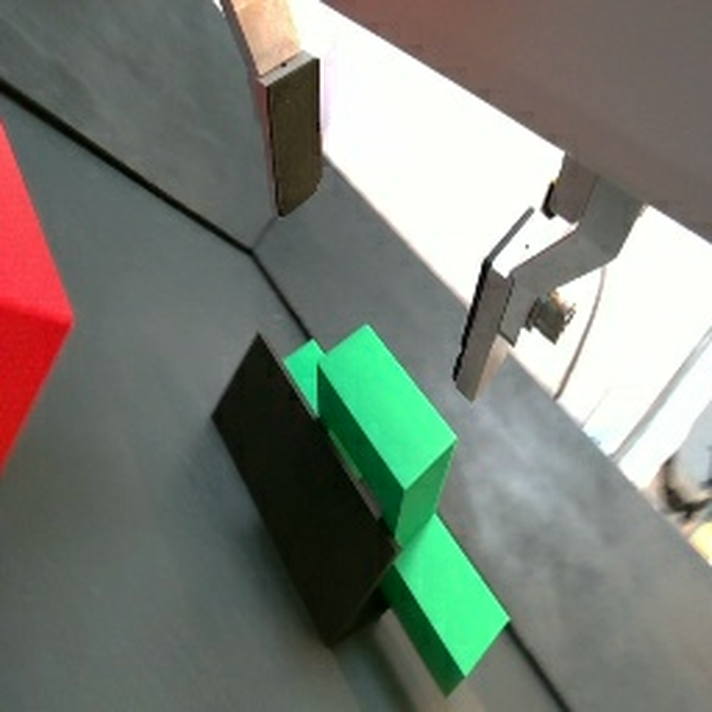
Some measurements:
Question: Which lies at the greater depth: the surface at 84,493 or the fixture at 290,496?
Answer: fixture at 290,496

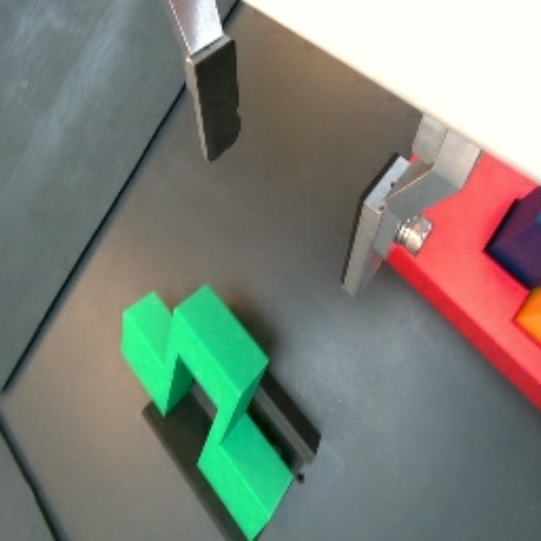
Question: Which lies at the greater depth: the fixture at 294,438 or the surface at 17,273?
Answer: surface at 17,273

